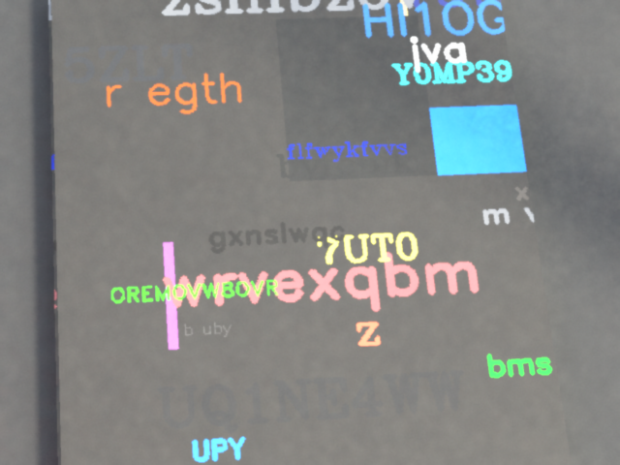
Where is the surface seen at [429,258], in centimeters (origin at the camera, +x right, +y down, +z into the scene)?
(3.9, 0.8, 47.7)

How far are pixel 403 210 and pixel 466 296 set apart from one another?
0.036 meters

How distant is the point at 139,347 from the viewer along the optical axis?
1.497 ft

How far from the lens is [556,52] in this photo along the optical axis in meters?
0.521

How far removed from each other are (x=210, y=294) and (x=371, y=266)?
0.053 m

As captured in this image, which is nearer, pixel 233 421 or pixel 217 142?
pixel 233 421

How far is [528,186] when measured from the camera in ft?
1.606

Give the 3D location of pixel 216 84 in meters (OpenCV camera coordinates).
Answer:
(-0.032, -0.050, 0.494)

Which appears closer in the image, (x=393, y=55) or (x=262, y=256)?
(x=262, y=256)

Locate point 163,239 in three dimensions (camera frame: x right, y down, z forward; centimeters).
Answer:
(-4.8, 0.2, 47.1)

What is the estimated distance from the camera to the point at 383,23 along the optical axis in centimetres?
50.9

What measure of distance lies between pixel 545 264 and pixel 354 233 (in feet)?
0.220

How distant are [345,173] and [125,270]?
8.1 cm

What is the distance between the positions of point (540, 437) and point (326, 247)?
0.092 meters

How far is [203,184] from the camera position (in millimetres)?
479

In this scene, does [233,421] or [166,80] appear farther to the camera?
[166,80]

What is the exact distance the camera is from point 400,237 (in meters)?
0.478

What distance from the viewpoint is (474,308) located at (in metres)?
0.471

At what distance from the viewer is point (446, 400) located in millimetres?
459

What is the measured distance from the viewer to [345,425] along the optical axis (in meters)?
0.453

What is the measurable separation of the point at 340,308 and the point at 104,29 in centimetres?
12.8
